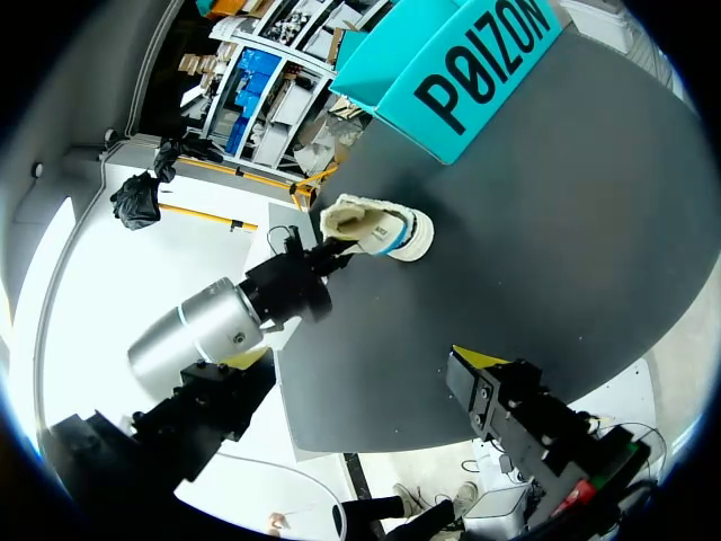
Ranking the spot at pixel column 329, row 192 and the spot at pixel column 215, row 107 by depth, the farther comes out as the spot at pixel column 215, row 107.
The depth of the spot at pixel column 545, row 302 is nineteen centimetres.
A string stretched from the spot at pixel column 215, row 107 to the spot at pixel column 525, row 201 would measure two hundred forty-two centimetres.
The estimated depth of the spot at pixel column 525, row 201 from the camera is twenty-two centimetres.
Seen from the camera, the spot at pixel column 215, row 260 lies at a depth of one hundred fifty-eight centimetres.
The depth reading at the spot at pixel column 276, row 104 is one hundred seventy centimetres.
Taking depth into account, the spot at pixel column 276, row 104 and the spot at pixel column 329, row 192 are one hundred eighty-two centimetres apart.
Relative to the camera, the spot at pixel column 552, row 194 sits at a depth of twenty centimetres.
